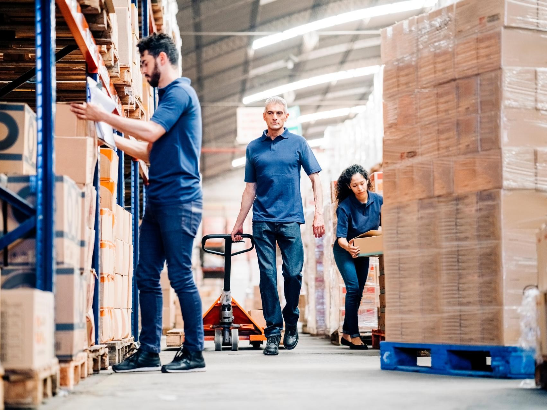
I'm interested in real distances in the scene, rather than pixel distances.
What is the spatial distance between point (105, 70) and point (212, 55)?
43.7ft

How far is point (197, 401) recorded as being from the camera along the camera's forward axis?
3.35 meters

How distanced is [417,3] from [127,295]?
1125 centimetres

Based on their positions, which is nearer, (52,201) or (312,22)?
(52,201)

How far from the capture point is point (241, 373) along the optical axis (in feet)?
15.6

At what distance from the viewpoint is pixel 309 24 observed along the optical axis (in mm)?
16716

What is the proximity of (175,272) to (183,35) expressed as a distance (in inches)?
505

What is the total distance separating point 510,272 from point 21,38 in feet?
11.7

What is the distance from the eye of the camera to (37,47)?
13.1ft

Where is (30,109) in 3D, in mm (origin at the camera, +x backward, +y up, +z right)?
(-4220, 510, -1296)

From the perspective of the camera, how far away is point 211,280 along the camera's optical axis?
26879mm

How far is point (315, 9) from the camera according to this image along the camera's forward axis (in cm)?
1650

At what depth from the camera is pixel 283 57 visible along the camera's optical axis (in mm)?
19912

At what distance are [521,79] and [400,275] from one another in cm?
137

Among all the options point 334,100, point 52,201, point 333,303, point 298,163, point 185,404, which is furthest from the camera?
point 334,100

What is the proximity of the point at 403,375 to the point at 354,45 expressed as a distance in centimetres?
1588

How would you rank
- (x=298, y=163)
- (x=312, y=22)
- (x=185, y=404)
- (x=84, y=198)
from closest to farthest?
(x=185, y=404) < (x=84, y=198) < (x=298, y=163) < (x=312, y=22)

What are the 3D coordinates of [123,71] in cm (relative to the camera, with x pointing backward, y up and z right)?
(-619, 104, -117)

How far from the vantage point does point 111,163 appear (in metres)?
6.15

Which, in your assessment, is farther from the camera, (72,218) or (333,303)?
(333,303)

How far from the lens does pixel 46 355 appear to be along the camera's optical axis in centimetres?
355

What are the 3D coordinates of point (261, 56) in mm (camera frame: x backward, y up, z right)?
(-19342, 3620, -289)

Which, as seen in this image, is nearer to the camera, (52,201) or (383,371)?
(52,201)
